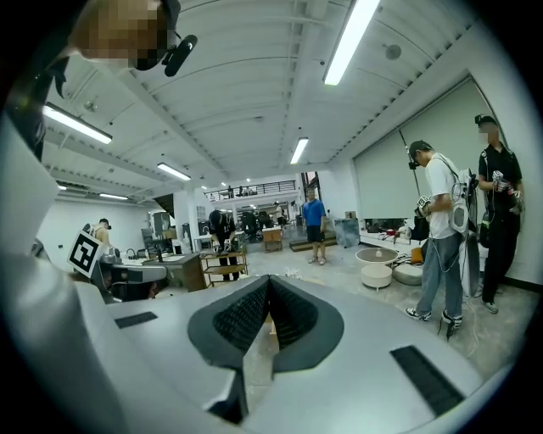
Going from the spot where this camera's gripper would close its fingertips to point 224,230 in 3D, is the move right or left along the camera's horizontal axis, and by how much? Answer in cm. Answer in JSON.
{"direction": "left", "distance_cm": 73.7}

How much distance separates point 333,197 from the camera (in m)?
4.433

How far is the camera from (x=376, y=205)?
272.8 cm

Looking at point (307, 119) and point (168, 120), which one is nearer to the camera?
point (168, 120)

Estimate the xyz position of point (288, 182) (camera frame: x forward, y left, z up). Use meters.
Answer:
(5.506, -0.755, 1.408)

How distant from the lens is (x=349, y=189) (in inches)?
136.80

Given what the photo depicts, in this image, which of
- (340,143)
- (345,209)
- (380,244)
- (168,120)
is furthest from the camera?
(345,209)

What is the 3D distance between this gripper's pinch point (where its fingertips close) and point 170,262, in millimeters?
1881

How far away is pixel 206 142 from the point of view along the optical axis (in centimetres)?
230.4

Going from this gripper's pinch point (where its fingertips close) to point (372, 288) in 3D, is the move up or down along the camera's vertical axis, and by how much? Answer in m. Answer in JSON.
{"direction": "down", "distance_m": 0.965}

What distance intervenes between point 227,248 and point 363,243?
354.5cm

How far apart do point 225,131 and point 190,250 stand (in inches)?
164.51

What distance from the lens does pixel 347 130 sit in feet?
7.824

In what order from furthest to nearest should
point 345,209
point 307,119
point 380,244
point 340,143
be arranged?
point 345,209, point 340,143, point 380,244, point 307,119

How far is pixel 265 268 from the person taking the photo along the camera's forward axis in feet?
9.386

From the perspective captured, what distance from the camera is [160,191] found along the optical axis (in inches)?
166.61

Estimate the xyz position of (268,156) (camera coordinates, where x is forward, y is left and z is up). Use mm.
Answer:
(3401, 64, 1631)

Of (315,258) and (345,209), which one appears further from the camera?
(345,209)

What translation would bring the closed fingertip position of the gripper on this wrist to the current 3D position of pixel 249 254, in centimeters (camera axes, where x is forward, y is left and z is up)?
(405.3, 72.3, -128.9)

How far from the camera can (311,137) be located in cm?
266.7

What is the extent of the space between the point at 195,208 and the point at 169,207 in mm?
1863

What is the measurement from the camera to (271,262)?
3.193m

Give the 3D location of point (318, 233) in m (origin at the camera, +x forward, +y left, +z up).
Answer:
(2.598, -1.007, -0.398)

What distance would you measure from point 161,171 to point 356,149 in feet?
17.713

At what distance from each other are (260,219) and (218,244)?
117.74 inches

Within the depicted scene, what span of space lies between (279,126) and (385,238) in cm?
331.2

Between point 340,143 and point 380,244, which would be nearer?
point 380,244
